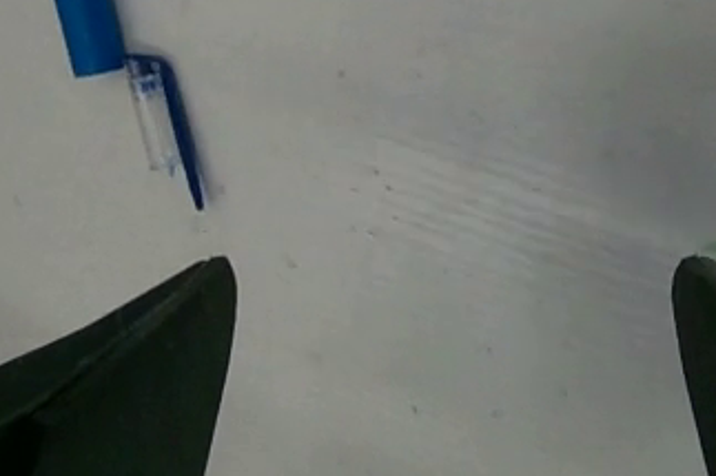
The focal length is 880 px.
[request] does the gripper need to shift left to line up with the blue pen at pixel 85,5
(Y/N)
[reply] Y
[request] In the direction the fingers point, how far is the blue pen at pixel 85,5 ahead of the jaws?
[reply] 10.8 cm
